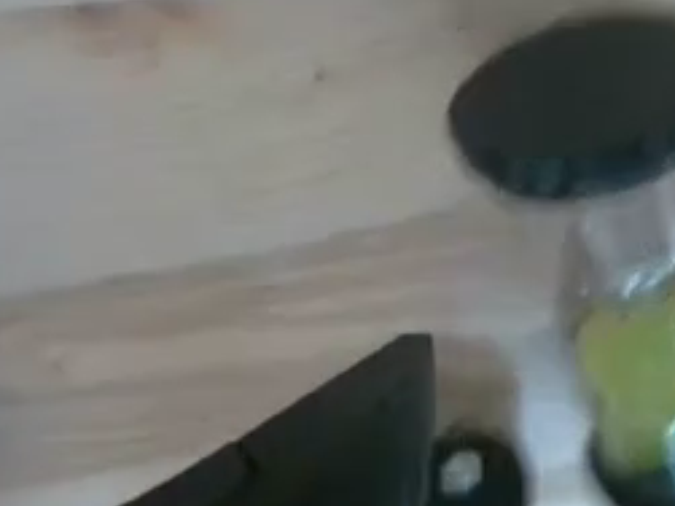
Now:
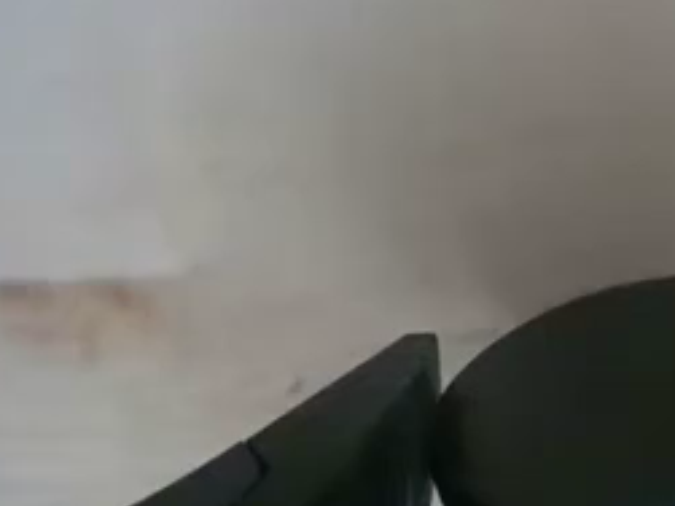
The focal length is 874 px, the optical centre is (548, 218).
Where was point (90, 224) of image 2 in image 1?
out of view
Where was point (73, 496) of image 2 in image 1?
[147, 179]
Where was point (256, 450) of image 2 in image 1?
on the gripper
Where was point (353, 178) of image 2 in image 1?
out of view
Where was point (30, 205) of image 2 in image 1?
out of view
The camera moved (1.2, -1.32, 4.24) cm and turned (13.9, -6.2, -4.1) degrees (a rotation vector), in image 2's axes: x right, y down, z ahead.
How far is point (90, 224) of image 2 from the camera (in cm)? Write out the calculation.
Match in image 1: out of view, so can't triangulate
Depth ≈ 11.5 cm
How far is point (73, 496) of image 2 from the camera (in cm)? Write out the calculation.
Match in image 1: (147, 179)
Lens distortion: small
Corrected for the turn = (147, 179) rotated by (-13.9, 6.2, 4.1) degrees = (248, 366)
Parallax in x = 248 − 73 = 175 px
Pixels from centre = 248 − 548 = -300 px
Depth = (focal length × move right − pixels from centre × move ahead) / parallax = (874 × 1.2 − (-300) × 4.24) / 175 = (1048.8 − (-1272)) / 175 = 2320.8 / 175 = 13.3 cm
